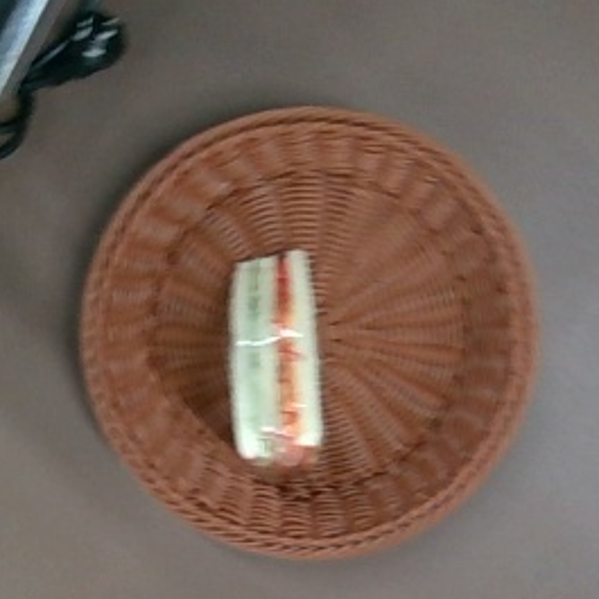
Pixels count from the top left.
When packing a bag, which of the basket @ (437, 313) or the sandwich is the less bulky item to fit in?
the sandwich
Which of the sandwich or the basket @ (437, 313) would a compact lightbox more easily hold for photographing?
the sandwich
